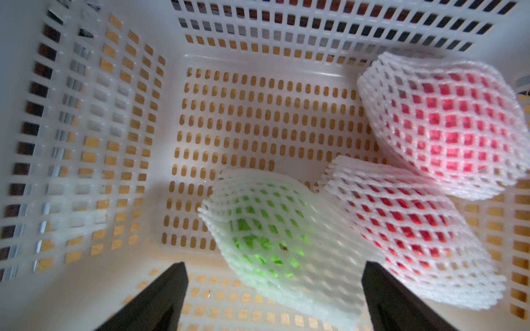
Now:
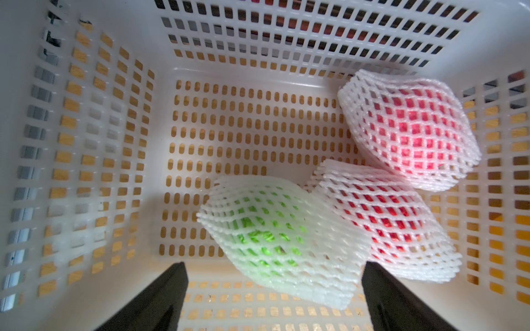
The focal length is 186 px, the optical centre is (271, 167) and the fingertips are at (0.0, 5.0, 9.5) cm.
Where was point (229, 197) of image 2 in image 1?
[230, 194]
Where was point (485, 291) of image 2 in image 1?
out of view
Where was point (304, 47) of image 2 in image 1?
[320, 30]
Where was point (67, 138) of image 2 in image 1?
[70, 118]
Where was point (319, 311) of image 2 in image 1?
[321, 324]
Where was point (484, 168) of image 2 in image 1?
out of view
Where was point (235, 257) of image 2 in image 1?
[231, 260]
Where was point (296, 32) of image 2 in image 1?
[312, 11]
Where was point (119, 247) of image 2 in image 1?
[121, 231]
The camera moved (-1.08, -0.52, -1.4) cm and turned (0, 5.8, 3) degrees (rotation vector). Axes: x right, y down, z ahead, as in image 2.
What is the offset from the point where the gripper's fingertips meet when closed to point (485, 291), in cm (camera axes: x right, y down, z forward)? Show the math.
In image 1: out of view, so can't triangulate
Estimated depth ~ 14.7 cm
Right of the camera ~ 17.0 cm
Down from the camera ~ 9.2 cm
From the fingertips = (right, down, depth) - fingertips = (17.0, 9.2, 14.7) - (0.0, 5.0, 9.5) = (17.0, 4.2, 5.2) cm
Between the fingers? no
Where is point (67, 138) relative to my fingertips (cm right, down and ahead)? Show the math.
In image 1: (70, 118)
Lens distortion: small
With the camera's turn undone = (70, 118) rotated by (0, -5.8, -3) degrees = (21, 124)
Parallax in x = 21 - 67 = -46 px
Pixels from centre = 21 - 271 = -250 px
Depth = (focal length * move right - pixels from centre * move ahead) / parallax = (186 * (-1.08) - (-250) * (-1.4)) / (-46) = (-200.88 - 350) / (-46) = -550.88 / (-46) = 12.0 cm
Right of the camera = (x - centre x) * depth / focal length = (67 - 271) * 12.0 / 186 = -13.2 cm
Down from the camera = (y - centre y) * depth / focal length = (138 - 167) * 12.0 / 186 = -1.9 cm
From the fingertips = (right, down, depth) - fingertips = (-13.2, -1.9, 12.0) - (0.0, 5.0, 9.5) = (-13.2, -6.9, 2.5) cm
Between the fingers? no
